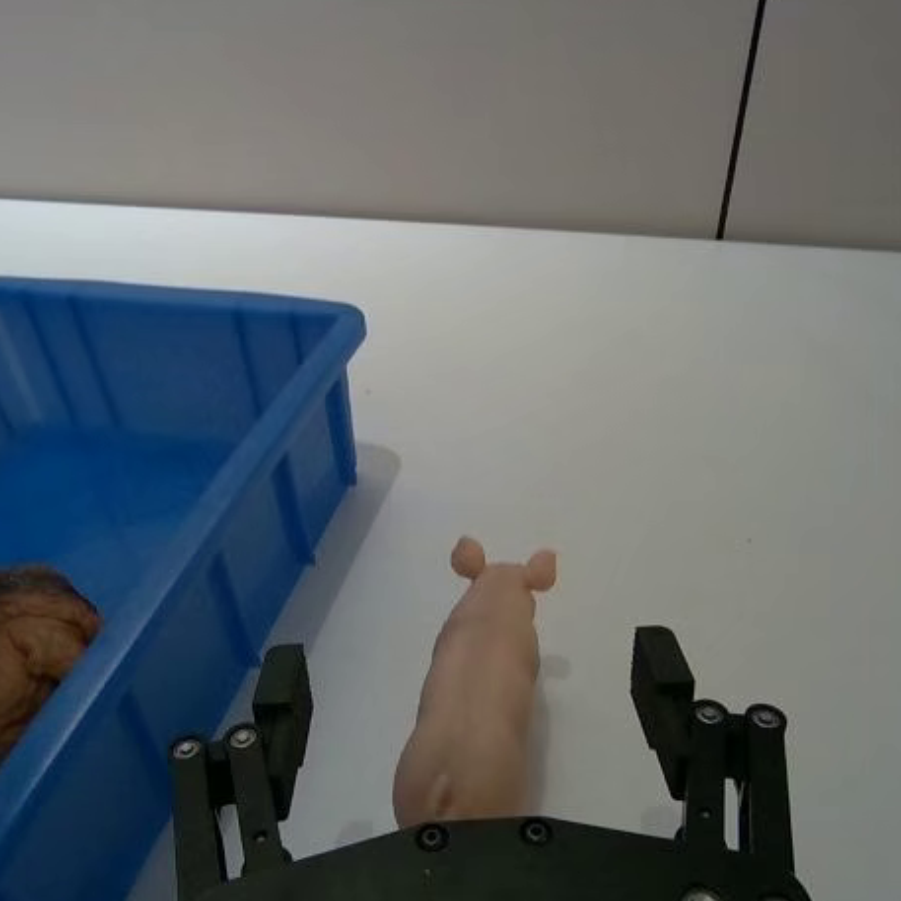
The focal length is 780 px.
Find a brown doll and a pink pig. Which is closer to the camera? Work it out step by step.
Brown doll: pixel (24, 618), depth: about 22.0 cm
Pink pig: pixel (462, 763), depth: about 16.8 cm
Depths: 16.8 < 22.0
Answer: pink pig
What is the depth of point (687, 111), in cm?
47.6
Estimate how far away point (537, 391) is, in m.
0.38
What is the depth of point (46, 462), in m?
0.34
